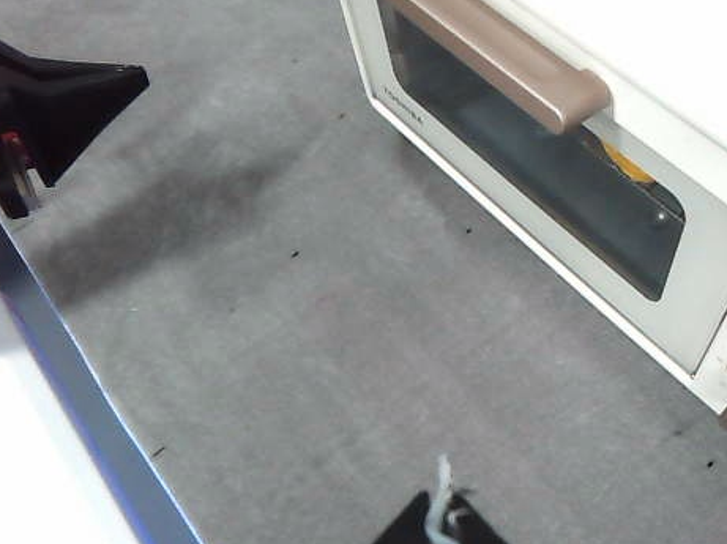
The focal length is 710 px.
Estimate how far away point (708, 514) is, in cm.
39.2
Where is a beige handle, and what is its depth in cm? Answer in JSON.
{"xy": [560, 93], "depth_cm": 27.6}
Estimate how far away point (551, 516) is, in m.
0.400
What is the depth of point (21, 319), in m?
0.493
